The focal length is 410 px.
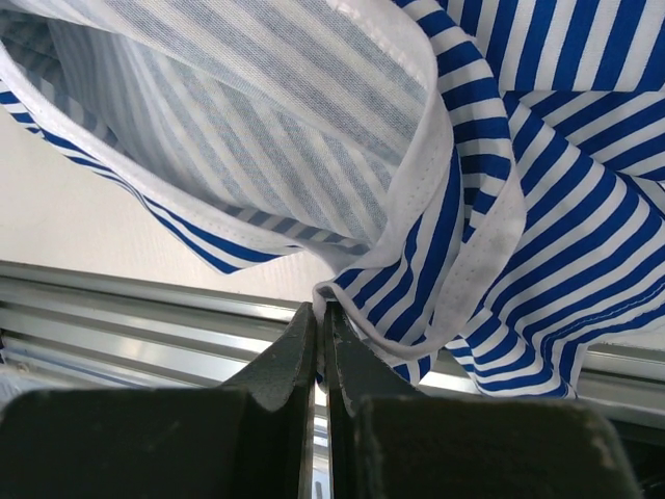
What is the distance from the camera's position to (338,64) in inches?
5.09

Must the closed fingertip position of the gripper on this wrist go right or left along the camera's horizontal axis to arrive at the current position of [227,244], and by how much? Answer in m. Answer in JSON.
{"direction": "left", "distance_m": 0.039}

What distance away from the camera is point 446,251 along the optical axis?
14.7 cm

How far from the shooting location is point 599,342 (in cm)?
17.3

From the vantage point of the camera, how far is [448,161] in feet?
0.433

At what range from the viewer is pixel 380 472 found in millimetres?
31

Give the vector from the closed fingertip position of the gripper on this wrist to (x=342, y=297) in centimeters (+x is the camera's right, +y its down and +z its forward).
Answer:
(0.7, -0.6, -1.8)

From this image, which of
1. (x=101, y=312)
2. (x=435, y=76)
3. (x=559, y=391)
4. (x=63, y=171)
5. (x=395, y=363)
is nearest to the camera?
(x=435, y=76)

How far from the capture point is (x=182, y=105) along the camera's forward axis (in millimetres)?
167

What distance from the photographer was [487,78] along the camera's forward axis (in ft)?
0.415

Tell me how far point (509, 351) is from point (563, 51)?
0.113 meters

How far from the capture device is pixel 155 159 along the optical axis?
0.179 m

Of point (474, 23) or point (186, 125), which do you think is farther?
point (186, 125)

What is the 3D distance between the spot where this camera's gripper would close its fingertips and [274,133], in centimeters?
7.2

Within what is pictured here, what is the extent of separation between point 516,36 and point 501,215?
6.0 cm

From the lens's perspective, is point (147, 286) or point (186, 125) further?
point (147, 286)

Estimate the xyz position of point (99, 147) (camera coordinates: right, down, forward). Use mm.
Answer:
(-85, -38, 146)

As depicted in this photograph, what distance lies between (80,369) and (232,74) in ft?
1.051

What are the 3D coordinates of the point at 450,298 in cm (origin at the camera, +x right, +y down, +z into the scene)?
(4.3, 1.7, 14.8)

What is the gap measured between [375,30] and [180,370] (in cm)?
25.9

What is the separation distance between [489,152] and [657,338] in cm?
11.4

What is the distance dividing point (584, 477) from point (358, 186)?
14.0cm

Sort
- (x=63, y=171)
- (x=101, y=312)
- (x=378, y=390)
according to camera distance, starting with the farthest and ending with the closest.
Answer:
1. (x=101, y=312)
2. (x=63, y=171)
3. (x=378, y=390)

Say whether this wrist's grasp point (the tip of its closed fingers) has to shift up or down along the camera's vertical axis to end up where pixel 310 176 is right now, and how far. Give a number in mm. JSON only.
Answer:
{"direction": "up", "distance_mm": 52}

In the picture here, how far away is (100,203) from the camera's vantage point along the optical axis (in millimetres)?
263

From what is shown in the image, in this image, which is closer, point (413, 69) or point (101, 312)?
point (413, 69)

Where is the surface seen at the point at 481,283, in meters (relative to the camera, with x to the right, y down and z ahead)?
(0.053, 0.011, 0.145)
